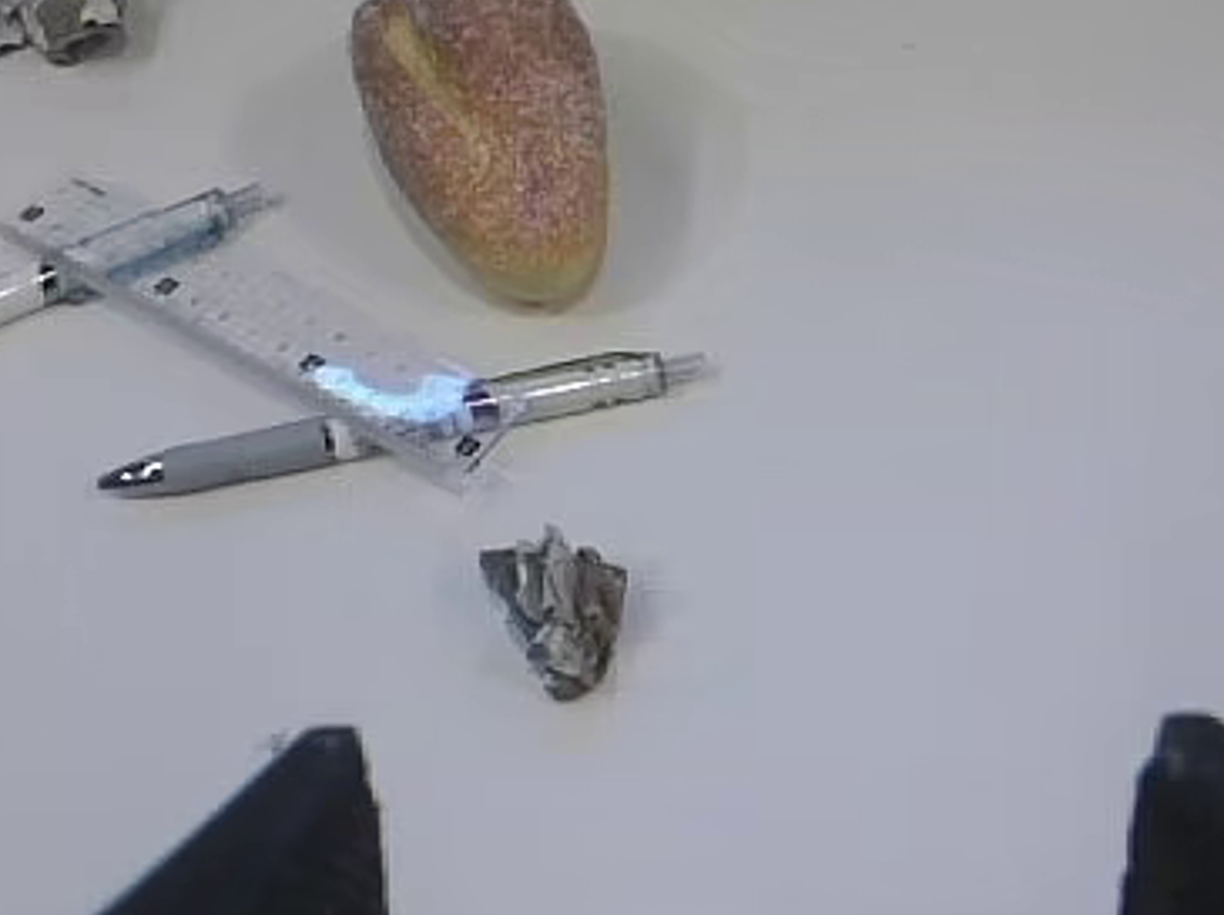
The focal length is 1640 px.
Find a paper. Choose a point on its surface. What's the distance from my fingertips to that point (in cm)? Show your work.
Where the fingertips would meet: at (744, 767), depth ≈ 12.1 cm
Paper: at (561, 611), depth ≈ 36.0 cm
Forward = object depth − fingertip depth = 36.0 − 12.1 = 23.9 cm
Right of the fingertips ≈ -4.2 cm
Down from the fingertips ≈ 1.6 cm
Straight-line distance = √(forward² + right² + down²) = √(23.9² + (-4.2)² + 1.6²) = 24.3 cm
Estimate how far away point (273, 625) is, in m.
0.38
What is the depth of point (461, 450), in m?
0.40
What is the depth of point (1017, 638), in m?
0.37
